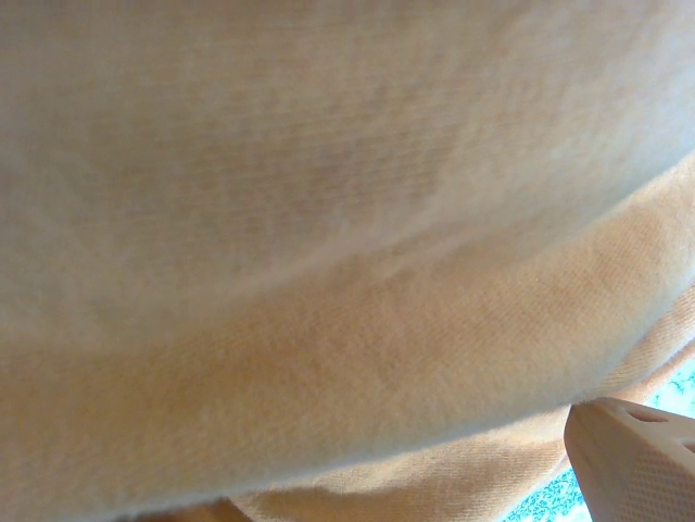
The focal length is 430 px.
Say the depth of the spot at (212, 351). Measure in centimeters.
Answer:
About 8 centimeters.
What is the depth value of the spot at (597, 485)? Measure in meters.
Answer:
About 0.08 meters.
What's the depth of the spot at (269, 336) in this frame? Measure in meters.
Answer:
About 0.08 meters.
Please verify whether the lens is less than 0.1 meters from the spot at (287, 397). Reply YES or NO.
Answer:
YES.
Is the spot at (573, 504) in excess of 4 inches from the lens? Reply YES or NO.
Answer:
YES.
